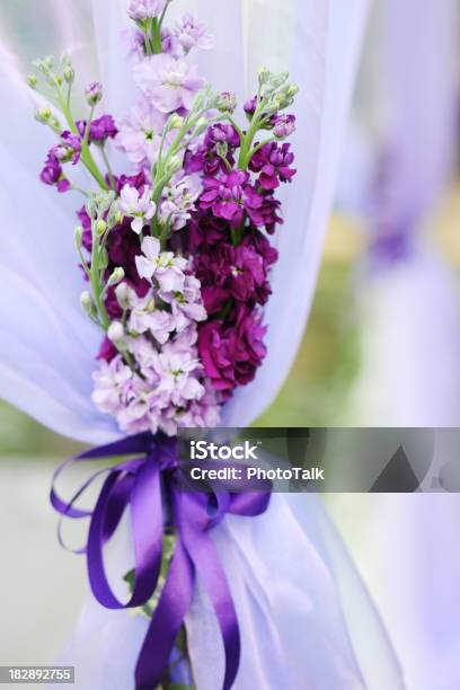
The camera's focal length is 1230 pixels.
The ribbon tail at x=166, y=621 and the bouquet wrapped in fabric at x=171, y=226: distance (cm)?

approximately 30.6 cm

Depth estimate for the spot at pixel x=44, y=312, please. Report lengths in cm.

approximately 95.9 cm

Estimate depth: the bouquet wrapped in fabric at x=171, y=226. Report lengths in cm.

approximately 87.8 cm

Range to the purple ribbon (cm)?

approximately 93.7 cm

